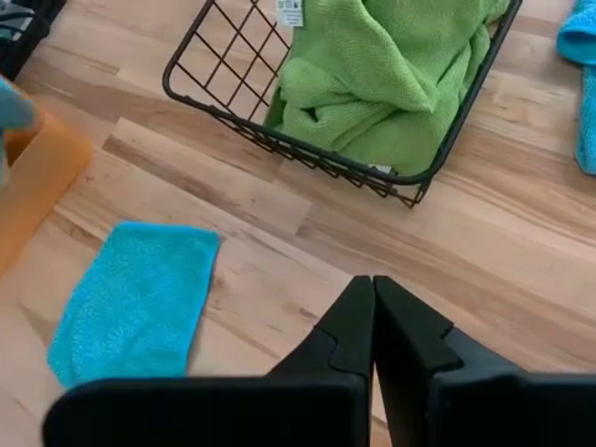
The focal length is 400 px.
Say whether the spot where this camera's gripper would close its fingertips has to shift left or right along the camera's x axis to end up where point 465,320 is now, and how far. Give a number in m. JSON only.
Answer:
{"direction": "right", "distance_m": 0.109}

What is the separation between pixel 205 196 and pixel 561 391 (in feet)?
1.351

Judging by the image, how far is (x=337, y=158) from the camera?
25.2cm

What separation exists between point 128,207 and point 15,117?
132mm

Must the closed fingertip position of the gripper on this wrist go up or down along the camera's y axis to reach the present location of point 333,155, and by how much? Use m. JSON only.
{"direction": "up", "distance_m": 0.062}

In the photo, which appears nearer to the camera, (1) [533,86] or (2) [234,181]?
(1) [533,86]

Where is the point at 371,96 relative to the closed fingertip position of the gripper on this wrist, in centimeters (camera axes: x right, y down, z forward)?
(3.1, -10.7, 16.9)

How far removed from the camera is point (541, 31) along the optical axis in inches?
13.40

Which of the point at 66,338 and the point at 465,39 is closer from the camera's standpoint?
the point at 465,39

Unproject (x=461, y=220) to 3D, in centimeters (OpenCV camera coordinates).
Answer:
(13.6, -0.3, 32.4)

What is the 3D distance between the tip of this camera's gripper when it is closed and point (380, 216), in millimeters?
249

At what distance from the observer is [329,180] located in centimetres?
37.8

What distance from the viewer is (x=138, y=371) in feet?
1.220

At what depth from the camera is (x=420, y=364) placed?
6.2 cm

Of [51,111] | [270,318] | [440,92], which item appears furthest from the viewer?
[51,111]

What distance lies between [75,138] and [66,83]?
132 mm

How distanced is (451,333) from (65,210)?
520mm

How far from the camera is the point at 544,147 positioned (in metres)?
0.314

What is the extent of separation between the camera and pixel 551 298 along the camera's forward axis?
28.3 centimetres

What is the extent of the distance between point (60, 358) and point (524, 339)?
0.404m

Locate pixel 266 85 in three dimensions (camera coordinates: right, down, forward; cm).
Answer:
(-3.3, -14.8, 43.6)

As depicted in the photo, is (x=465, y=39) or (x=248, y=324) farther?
(x=248, y=324)

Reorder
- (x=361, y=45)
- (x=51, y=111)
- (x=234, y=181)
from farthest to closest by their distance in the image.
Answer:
(x=51, y=111), (x=234, y=181), (x=361, y=45)

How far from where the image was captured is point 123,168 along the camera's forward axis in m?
0.479

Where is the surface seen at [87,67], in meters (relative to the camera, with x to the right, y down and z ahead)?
(-0.274, -0.205, 0.554)

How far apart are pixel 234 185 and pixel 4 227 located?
267 mm

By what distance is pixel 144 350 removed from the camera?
38.0cm
